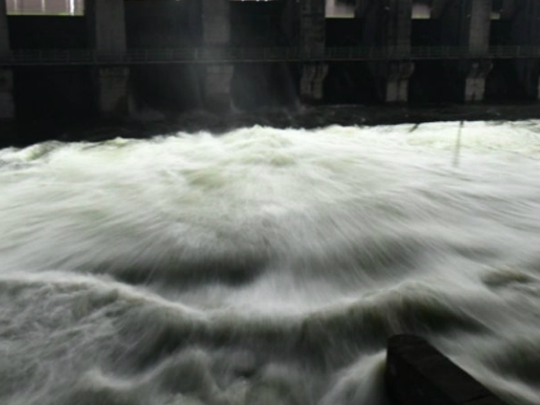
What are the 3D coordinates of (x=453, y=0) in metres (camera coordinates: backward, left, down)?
(-39.72, -11.12, -12.31)

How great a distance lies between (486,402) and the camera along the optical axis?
646 cm

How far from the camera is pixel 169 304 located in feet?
35.4

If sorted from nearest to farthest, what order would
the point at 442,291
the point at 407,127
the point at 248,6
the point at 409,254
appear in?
1. the point at 442,291
2. the point at 409,254
3. the point at 407,127
4. the point at 248,6

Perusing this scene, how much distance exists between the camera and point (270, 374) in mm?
8715

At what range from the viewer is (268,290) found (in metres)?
11.4

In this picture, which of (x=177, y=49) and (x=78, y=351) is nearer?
(x=78, y=351)

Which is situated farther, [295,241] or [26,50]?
[26,50]

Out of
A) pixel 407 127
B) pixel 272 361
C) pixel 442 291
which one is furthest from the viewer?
pixel 407 127

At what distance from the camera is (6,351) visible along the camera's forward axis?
31.0ft

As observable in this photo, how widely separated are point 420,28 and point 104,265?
34.8 metres

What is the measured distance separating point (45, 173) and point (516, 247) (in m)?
14.6

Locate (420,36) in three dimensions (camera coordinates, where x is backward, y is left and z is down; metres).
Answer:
(-42.47, -9.69, -10.75)

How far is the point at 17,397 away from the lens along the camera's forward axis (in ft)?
27.7

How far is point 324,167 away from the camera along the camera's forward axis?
21380 millimetres

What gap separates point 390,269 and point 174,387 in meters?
5.13

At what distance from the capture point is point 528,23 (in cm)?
4097

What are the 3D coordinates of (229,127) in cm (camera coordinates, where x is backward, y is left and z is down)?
(-3090, 177, -341)

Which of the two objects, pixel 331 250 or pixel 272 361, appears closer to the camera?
pixel 272 361

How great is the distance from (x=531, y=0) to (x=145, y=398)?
39.6 m

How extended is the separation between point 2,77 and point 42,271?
68.8 feet

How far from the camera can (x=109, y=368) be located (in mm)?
8969

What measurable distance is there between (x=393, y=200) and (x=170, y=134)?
552 inches
